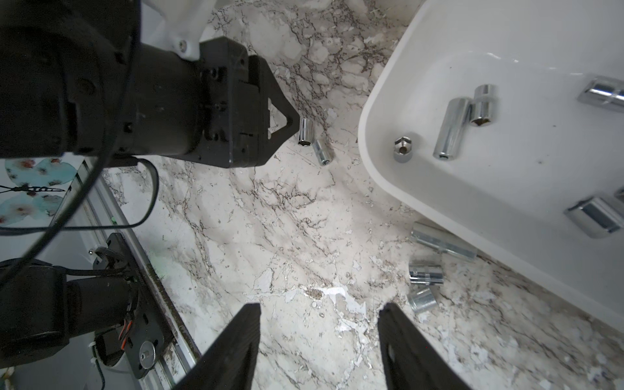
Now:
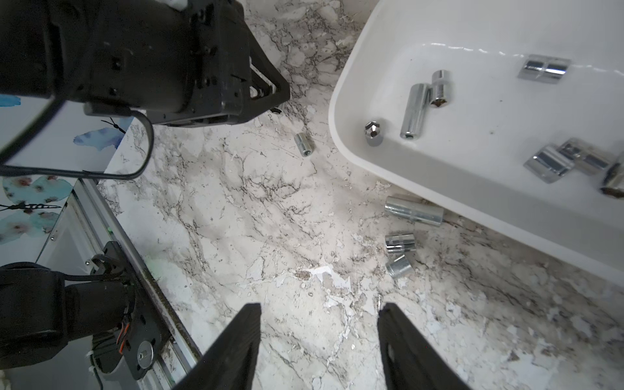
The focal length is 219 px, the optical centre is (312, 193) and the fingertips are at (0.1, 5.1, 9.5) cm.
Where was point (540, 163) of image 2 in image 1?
[586, 216]
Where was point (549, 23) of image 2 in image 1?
out of view
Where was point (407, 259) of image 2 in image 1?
[432, 293]
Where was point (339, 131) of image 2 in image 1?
[370, 150]
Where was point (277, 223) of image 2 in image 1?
[289, 235]
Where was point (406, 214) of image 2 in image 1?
[434, 244]
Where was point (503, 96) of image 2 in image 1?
[558, 121]
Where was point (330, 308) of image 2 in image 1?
[342, 333]
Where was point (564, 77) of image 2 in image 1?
out of view
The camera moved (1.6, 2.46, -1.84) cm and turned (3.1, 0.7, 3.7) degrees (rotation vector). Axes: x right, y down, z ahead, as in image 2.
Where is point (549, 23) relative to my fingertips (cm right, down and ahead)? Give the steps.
Match in image 1: out of view, so can't triangulate
Depth by eye ≈ 16.5 cm
Right of the camera ≈ 17.9 cm
Down from the camera ≈ -12.0 cm
Offset = (right, down, depth) − fingertips = (17.9, -12.0, 16.5) − (0.1, 5.1, 9.5) = (17.8, -17.1, 7.0) cm
Would the fingertips close on that exact spot? no
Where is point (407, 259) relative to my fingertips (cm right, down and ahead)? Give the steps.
Match in image 1: (432, 293)
Lens distortion: small
Corrected for the turn = (432, 293) rotated by (-3.1, -0.7, -3.7) degrees = (438, 299)
Shift in y = 299 − 259 = 40 px
Pixels from centre = 299 − 193 = 106 px
Depth = (focal length × move down − pixels from centre × move ahead) ÷ shift = (219 × 2.46 − 106 × (-1.84)) ÷ 40 = (538.74 − (-195.04)) ÷ 40 = 733.78 ÷ 40 = 18.3 cm
Right of the camera ≈ 8.0 cm
Down from the camera ≈ 5.2 cm
Offset = (right, down, depth) − fingertips = (8.0, 5.2, 18.3) − (0.1, 5.1, 9.5) = (7.9, 0.1, 8.8) cm
Would the fingertips close on that exact spot? no
